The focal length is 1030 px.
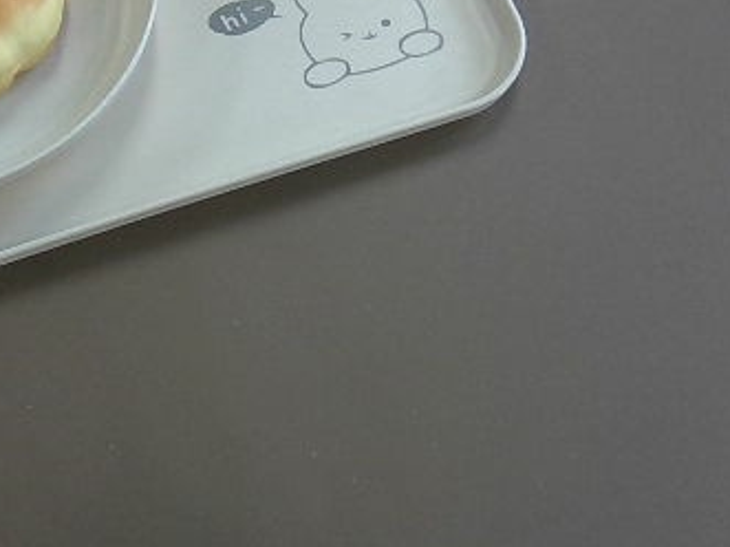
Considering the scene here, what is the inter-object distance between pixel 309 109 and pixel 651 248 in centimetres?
14.3

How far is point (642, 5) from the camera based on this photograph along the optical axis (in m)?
0.435

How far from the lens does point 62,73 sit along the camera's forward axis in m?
0.408

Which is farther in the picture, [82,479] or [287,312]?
[287,312]

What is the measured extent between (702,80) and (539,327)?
129 millimetres

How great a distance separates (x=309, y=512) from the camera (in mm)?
353

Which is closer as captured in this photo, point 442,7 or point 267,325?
point 267,325

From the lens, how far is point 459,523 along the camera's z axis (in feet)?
1.160

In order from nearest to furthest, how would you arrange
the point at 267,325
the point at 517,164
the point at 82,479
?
the point at 82,479
the point at 267,325
the point at 517,164

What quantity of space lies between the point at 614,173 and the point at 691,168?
0.100 feet

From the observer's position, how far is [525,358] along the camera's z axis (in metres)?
0.377

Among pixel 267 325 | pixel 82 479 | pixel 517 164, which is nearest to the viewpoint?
pixel 82 479

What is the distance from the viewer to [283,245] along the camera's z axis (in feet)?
1.279

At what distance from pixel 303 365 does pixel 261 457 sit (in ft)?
0.121

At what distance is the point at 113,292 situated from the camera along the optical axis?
0.381m

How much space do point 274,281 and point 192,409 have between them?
57mm

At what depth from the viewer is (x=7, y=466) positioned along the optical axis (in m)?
0.355

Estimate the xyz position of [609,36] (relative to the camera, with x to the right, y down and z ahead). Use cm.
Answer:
(10.1, -9.8, 42.9)

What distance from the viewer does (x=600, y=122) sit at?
41.4cm

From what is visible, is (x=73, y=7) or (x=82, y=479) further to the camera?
(x=73, y=7)

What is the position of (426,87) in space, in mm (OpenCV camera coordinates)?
(25, -75, 416)

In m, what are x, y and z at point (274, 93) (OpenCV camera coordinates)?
(-0.036, -0.072, 0.413)

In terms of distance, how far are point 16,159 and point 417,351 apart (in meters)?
0.167
